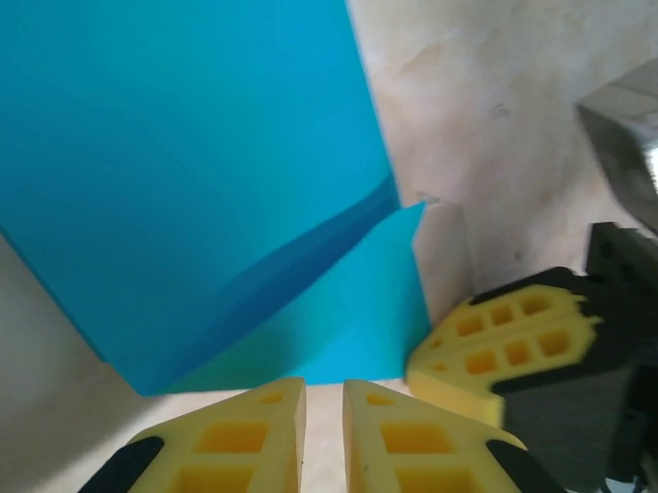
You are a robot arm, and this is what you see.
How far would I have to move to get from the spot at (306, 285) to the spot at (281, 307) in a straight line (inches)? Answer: 0.4 in
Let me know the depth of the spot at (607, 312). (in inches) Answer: 4.7 in
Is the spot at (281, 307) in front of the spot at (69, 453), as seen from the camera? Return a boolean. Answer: false
